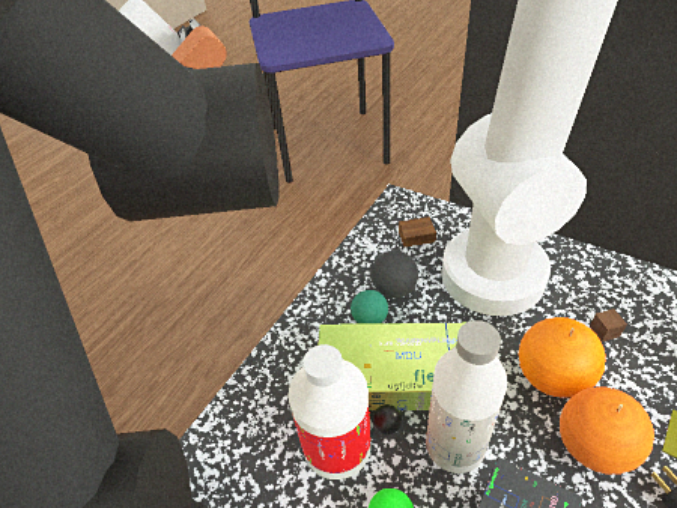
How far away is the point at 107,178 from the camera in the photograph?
341 mm

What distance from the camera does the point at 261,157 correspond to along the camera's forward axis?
33.9 cm

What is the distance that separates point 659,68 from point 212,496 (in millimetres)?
832

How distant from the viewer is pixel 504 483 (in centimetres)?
39.4

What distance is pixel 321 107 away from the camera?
7.646 feet

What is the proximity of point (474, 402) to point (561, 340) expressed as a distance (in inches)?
5.90

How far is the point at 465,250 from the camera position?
627mm

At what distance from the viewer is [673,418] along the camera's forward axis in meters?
0.495

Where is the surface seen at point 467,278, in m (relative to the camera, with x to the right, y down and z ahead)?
(0.147, 0.028, 0.595)

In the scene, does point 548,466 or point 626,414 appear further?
point 548,466

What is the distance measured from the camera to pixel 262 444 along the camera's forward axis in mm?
508

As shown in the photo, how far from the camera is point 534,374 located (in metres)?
0.495

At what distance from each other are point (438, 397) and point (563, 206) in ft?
0.758

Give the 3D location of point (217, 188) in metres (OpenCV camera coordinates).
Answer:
(-0.082, -0.044, 0.351)

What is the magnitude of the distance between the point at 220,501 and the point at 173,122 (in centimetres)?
34.7
